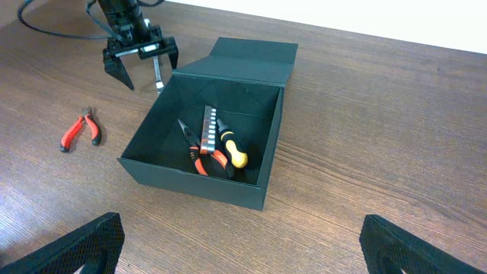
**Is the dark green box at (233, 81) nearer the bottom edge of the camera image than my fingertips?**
Nope.

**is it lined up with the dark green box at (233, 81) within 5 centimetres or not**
Yep

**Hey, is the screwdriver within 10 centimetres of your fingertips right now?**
Nope

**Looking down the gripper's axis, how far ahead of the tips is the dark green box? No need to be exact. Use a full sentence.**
Only counting the approach direction, the dark green box is forward of the fingertip plane by 34 centimetres.

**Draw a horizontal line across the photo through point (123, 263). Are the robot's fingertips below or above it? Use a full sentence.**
The robot's fingertips appear above point (123, 263) in the photo.

